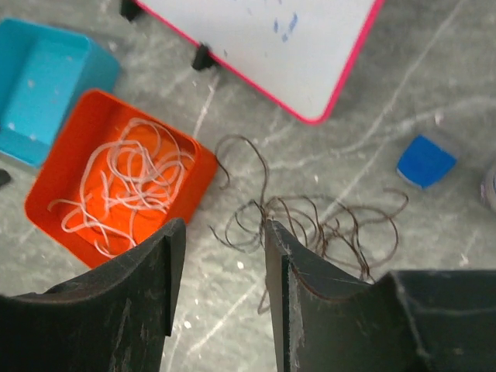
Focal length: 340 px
(1) Against the orange plastic tray at <100, 116>, is the small blue block at <426, 162> positioned right or left in this shot?
(A) right (B) left
Solution: A
(2) Is the small blue block at <426, 162> too big across to fit between gripper fingers set to 2.5 cm?
(A) No (B) Yes
Solution: B
